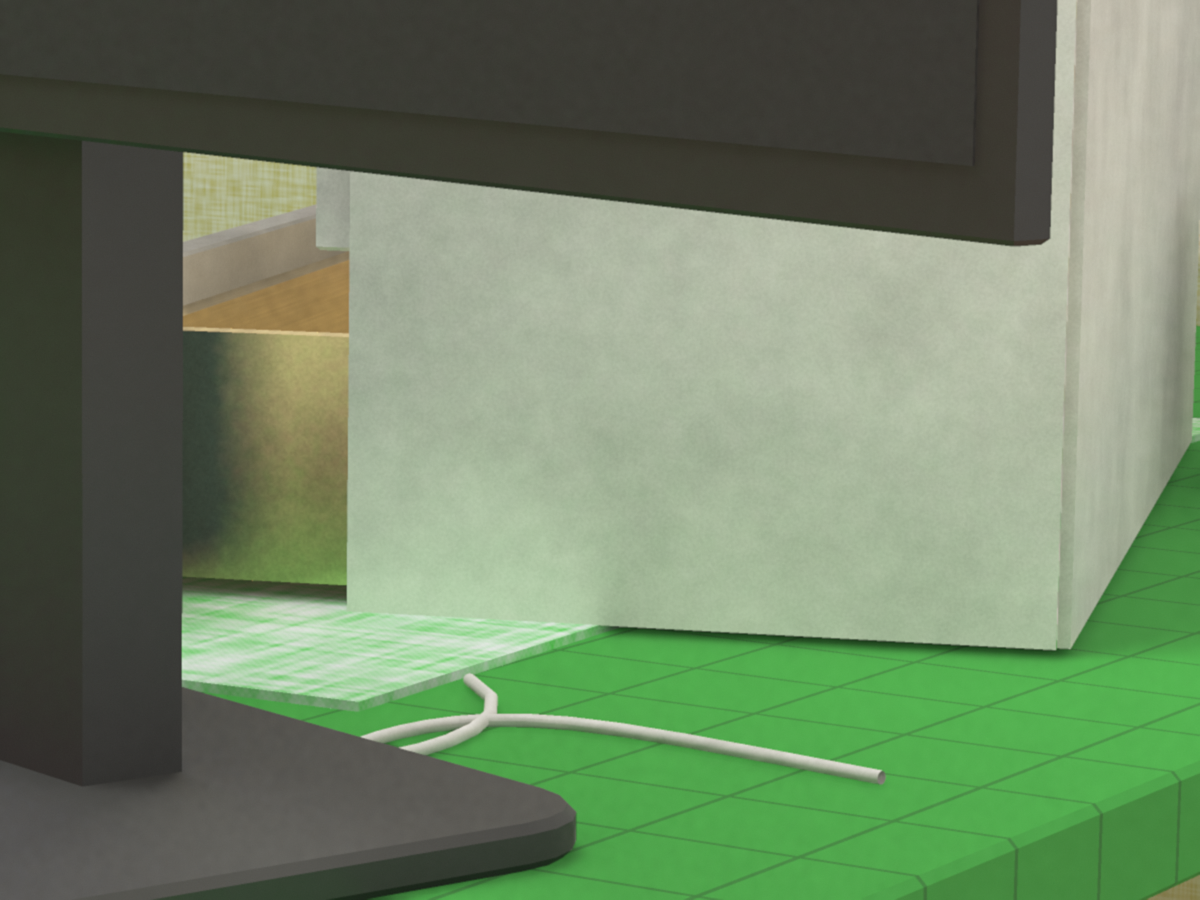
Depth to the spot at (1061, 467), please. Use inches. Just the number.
43.5

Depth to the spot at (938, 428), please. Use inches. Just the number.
43.7

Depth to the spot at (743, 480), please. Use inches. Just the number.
44.2

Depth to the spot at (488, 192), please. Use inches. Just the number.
44.4

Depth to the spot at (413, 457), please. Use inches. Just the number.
44.9

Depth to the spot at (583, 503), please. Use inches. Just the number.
44.6

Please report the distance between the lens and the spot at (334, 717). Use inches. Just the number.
40.3

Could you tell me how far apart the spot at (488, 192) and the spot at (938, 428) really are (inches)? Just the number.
5.2

